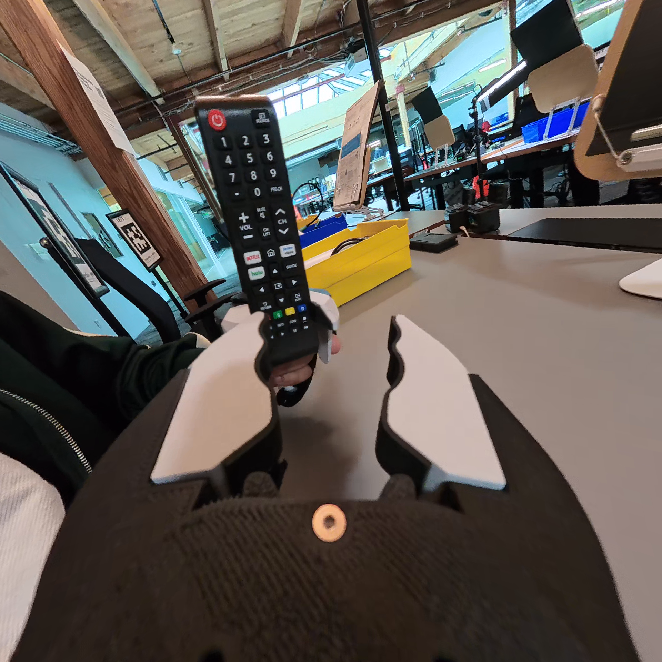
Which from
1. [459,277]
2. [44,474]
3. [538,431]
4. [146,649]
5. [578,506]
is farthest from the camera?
[459,277]

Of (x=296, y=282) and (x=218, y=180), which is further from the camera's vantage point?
(x=296, y=282)

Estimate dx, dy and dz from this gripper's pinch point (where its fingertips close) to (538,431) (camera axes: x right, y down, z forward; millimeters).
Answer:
(160, 85, 69)

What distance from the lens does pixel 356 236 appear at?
2.429ft

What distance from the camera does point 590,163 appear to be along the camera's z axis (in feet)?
0.972

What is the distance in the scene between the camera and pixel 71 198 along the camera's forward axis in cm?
422.1

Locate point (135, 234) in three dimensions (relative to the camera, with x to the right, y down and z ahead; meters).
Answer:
(-1.049, -0.516, 1.492)

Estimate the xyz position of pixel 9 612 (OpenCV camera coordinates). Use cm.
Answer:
(-19.9, 17.5, 17.2)

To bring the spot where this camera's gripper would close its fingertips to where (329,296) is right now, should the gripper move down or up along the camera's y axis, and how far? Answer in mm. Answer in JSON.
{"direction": "up", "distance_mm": 22}

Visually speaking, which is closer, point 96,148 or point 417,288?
point 417,288

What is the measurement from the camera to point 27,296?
3.058m

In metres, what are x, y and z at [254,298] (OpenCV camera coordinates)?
(-0.052, -0.022, 0.188)

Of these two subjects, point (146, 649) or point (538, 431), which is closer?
point (146, 649)

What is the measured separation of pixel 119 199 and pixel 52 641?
204.9 centimetres

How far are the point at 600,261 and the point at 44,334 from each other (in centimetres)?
71.5

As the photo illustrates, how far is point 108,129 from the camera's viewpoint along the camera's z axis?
4.694 ft

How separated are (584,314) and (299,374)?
1.037ft

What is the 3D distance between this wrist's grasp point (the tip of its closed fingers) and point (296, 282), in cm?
5.9

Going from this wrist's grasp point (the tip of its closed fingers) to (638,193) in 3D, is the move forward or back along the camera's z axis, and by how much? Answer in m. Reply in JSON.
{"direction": "forward", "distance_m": 1.357}

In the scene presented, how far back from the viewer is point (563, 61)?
136.8cm

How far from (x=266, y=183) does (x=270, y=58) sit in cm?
644.5

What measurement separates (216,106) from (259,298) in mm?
106

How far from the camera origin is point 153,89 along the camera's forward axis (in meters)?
4.295

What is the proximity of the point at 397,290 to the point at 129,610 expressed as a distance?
537 millimetres

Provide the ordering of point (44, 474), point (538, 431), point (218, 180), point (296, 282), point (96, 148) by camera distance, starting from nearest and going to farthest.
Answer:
point (218, 180) < point (296, 282) < point (538, 431) < point (44, 474) < point (96, 148)

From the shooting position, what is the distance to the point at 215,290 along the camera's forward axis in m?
4.526

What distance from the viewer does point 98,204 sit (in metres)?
4.907
